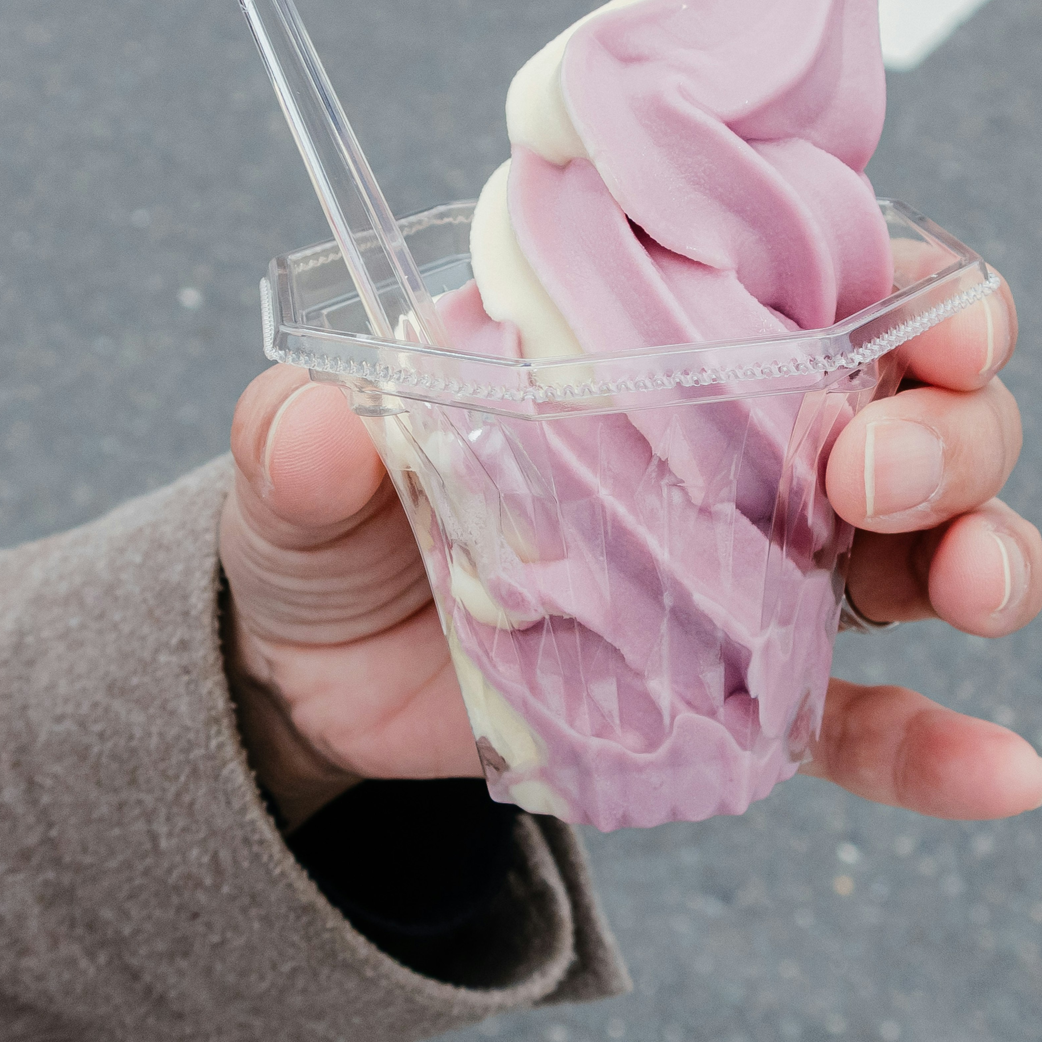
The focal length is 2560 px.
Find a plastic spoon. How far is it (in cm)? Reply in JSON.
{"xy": [329, 142], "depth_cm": 33.7}
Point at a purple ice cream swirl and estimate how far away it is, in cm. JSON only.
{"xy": [652, 258], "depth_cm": 34.0}
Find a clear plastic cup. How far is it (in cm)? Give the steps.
Location: (624, 528)
Endpoints: (313, 246), (817, 711)
Size in pixels = √((817 - 313)² + (711 - 246)²) = 686 px
True size ≈ 8.9 cm
Depth = focal length · true size / size in pixels = 2560 · 8.9 / 686 = 33.2 cm
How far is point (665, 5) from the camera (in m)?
0.349
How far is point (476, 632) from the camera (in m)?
0.341
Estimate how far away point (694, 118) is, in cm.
34.1
